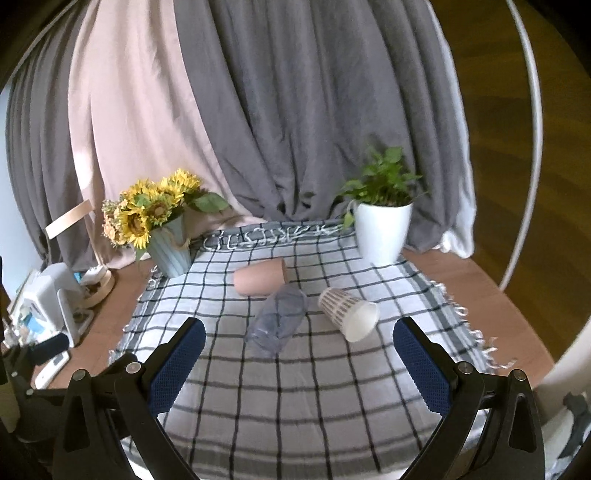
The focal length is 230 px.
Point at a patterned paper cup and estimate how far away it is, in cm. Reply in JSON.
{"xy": [354, 315], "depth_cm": 32.6}
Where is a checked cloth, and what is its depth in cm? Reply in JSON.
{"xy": [331, 407], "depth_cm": 25.6}
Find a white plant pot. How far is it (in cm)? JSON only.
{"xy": [380, 227], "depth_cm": 46.4}
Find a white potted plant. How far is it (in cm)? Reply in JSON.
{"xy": [382, 195], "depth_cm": 46.4}
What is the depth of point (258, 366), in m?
0.326
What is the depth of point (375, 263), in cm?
53.0
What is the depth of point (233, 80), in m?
0.431
